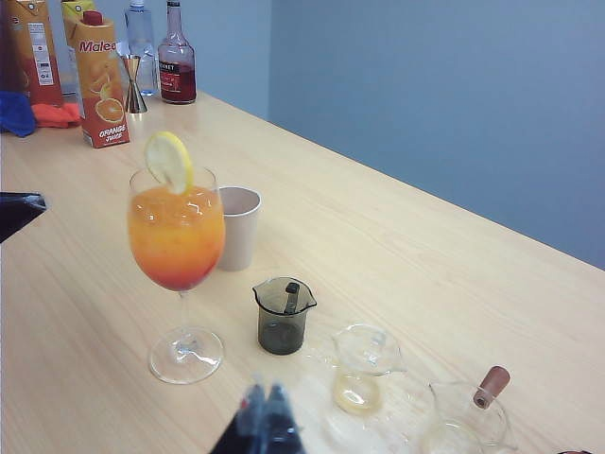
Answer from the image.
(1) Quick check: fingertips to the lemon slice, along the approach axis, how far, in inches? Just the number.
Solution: 10.5
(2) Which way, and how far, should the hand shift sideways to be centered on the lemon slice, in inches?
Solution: 4.4 to the left
